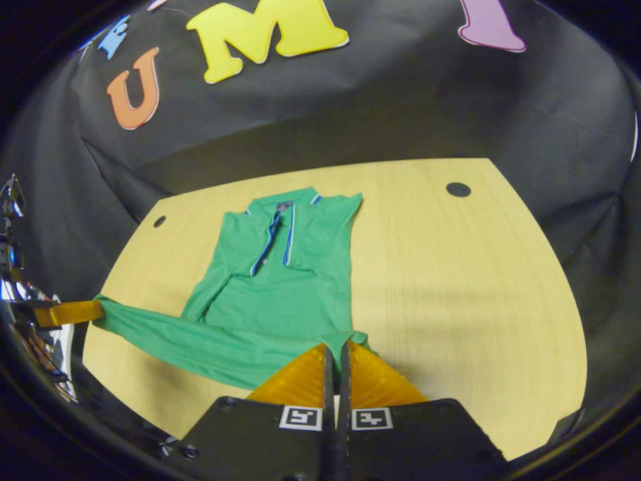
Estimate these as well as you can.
Seen from the camera, the collar at (276,223) lies at a depth of 43.9cm.
The shirt at (272,281) lies at a distance from the counter at (457,281) of about 26.6cm.
A string stretched from the collar at (276,223) to pixel (193,301) would measure 21.5cm.
